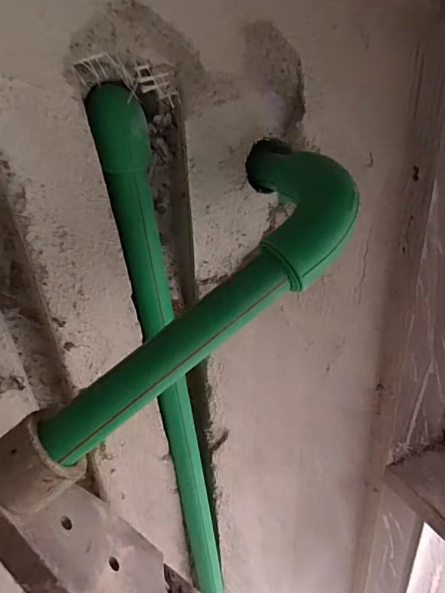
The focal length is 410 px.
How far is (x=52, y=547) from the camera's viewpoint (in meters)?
0.194

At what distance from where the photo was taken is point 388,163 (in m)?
0.343

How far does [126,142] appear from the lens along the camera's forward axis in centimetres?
24.8

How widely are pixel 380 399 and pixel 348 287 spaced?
164mm

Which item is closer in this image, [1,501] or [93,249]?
[1,501]

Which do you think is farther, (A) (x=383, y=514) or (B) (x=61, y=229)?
(A) (x=383, y=514)

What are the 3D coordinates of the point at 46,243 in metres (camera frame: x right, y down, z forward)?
(-0.104, -0.031, 0.246)

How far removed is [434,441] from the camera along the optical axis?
490 mm

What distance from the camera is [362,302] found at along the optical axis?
15.64 inches

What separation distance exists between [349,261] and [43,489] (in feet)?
0.947

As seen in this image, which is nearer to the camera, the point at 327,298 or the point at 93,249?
the point at 93,249

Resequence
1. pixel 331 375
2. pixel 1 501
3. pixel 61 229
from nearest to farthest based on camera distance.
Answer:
pixel 1 501 → pixel 61 229 → pixel 331 375

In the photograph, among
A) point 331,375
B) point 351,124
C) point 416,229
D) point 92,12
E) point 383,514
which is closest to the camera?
point 92,12

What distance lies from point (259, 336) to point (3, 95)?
0.243 meters

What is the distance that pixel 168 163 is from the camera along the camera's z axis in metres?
0.292

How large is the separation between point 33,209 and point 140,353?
10.6 centimetres

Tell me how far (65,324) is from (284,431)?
0.256m

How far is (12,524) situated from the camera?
0.607 ft

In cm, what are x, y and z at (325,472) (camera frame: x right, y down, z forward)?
(12.4, 21.2, 49.9)

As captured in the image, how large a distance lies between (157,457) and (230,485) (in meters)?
0.109

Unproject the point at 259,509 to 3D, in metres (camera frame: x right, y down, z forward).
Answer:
(0.041, 0.238, 0.464)

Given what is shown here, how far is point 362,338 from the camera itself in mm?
417

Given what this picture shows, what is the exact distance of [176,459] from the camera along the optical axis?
368 mm
